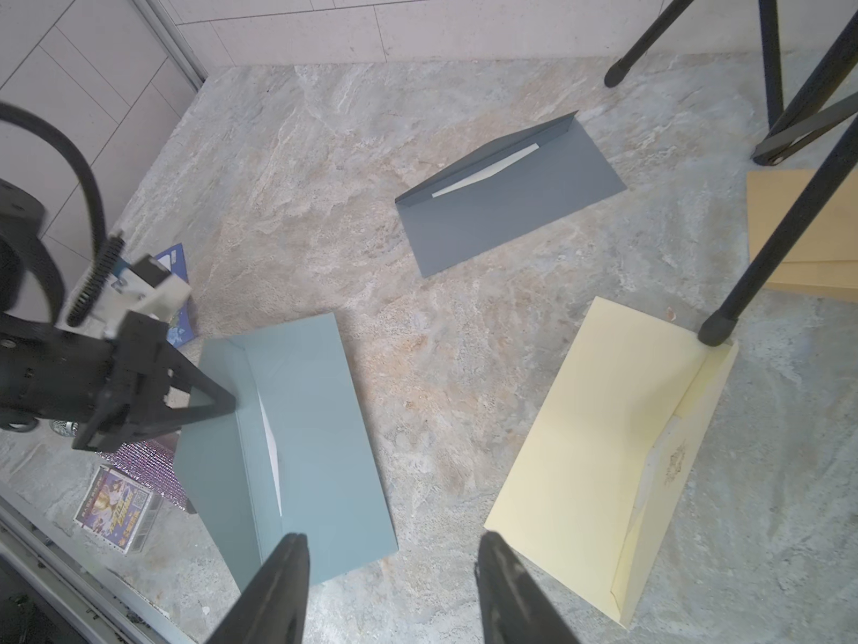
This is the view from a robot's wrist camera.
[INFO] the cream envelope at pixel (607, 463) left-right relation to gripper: right
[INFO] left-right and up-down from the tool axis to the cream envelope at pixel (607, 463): 176 mm right, 125 mm down
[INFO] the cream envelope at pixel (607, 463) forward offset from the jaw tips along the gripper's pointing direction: 159 mm
